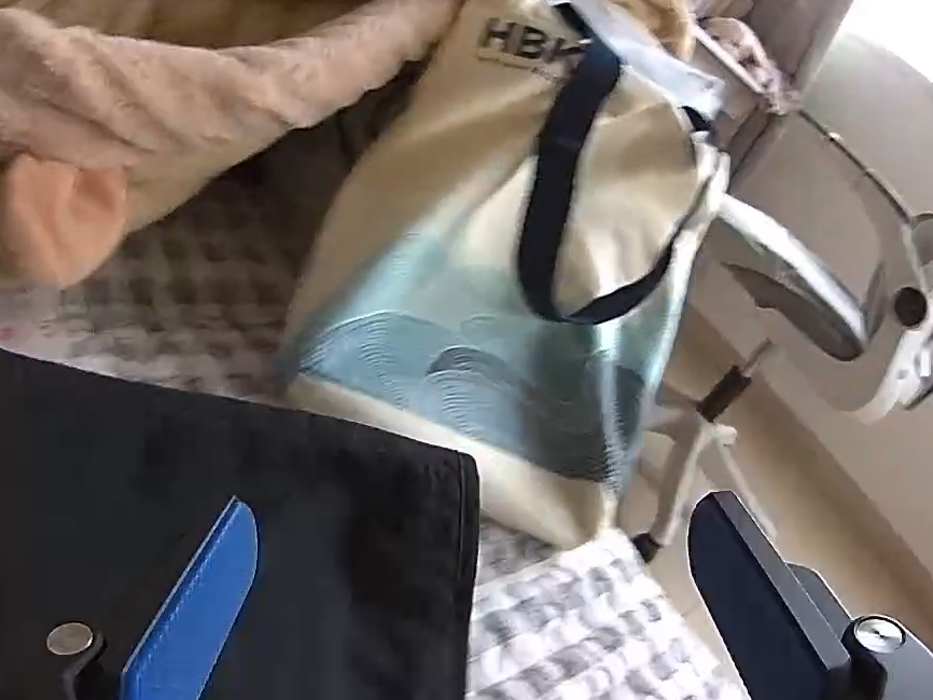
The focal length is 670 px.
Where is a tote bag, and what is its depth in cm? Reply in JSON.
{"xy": [439, 348], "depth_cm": 36.6}
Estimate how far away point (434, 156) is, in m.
0.382
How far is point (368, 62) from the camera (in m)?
0.378
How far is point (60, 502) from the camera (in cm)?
21.8
